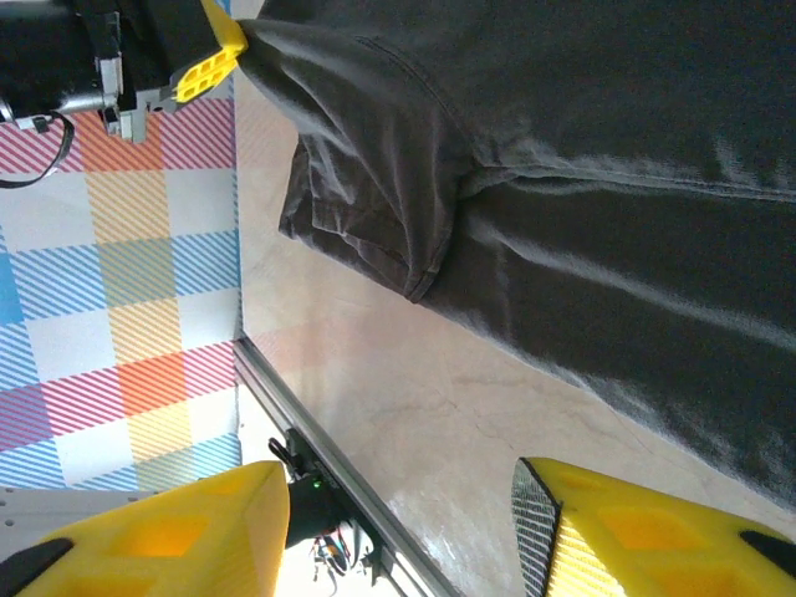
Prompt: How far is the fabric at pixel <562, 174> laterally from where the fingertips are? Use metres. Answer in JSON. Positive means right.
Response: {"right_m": 0.073}

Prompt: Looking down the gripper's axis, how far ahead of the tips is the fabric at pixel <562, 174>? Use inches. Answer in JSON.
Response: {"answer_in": 5.9}

